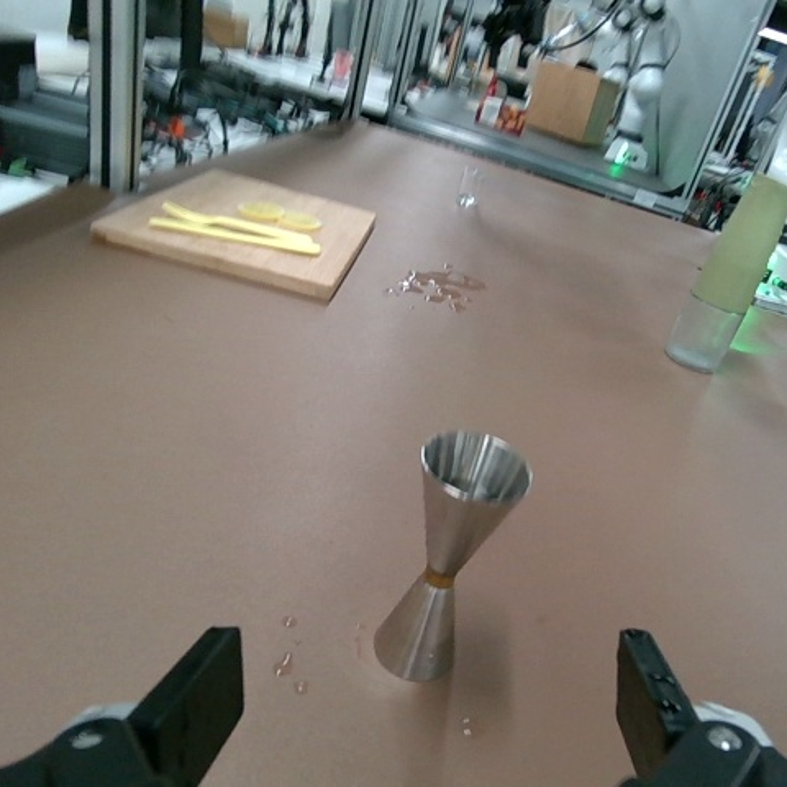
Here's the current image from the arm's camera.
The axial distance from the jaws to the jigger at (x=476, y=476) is 117 millimeters.
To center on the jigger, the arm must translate right.
